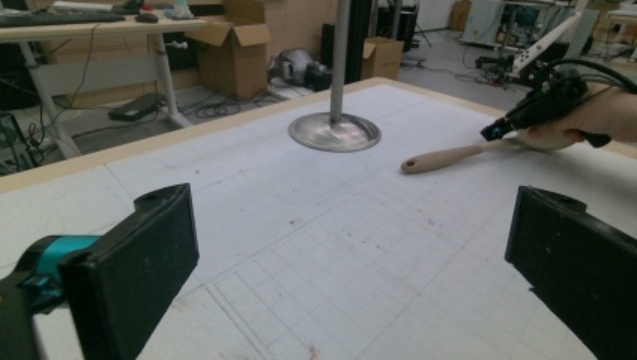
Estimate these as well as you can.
Question: How far back from the lens is the spot at 443,158? Give it in mm. Just the number.
Answer: 440

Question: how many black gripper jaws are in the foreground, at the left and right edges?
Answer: There are two black gripper jaws in the foreground.

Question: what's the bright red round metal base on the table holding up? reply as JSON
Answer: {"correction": "the round metal base is silver, not red", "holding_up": "a vertical metal pole"}

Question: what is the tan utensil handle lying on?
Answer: It's lying on the white surface of the table.

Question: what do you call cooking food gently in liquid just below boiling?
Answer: Simmering

Question: Distance of the spot at 443,158 relative to the spot at pixel 263,59? Give it in mm. Just the number.
Answer: 2186

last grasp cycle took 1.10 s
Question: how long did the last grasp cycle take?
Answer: 1.10 s

